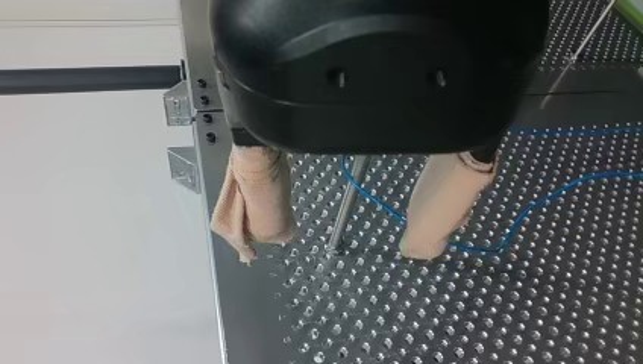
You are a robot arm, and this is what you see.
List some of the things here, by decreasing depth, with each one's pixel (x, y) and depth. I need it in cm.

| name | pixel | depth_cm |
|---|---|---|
| black bar | [55, 81] | 56.4 |
| metal bracket | [176, 100] | 56.3 |
| metal bracket | [184, 169] | 51.5 |
| silver metal rod | [361, 163] | 34.6 |

